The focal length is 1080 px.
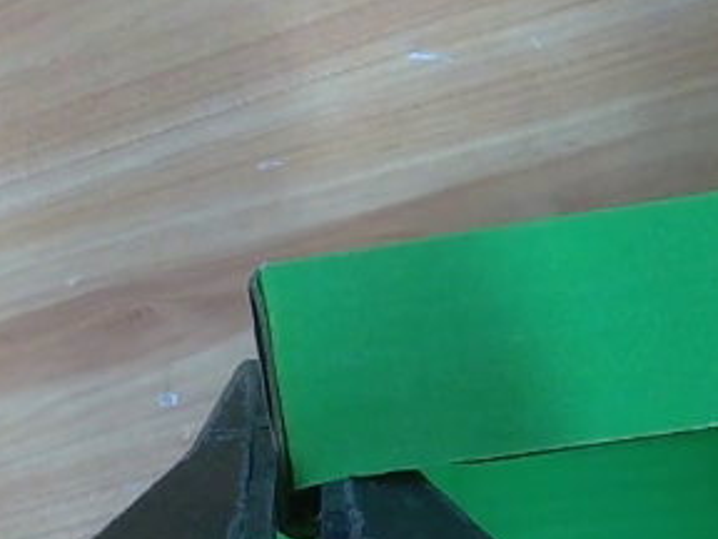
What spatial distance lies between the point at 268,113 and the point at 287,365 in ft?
0.306

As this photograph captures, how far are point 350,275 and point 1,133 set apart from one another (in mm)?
113

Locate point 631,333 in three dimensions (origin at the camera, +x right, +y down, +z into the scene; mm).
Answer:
(26, 6, 103)

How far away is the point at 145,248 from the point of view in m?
0.191

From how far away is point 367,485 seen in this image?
10.1cm

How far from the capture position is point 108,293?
0.627 feet

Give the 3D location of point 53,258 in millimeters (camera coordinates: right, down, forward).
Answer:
(-56, -2, 193)

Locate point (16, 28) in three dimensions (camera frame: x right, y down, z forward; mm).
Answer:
(-64, -45, 198)

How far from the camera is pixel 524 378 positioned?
10.4 centimetres

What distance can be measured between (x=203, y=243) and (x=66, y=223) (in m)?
0.026

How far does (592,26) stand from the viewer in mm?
187

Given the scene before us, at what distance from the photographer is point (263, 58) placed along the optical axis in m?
0.192

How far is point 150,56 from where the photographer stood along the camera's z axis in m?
0.194

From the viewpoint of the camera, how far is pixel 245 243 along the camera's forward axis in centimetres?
18.9

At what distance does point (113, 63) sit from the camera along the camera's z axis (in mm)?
195
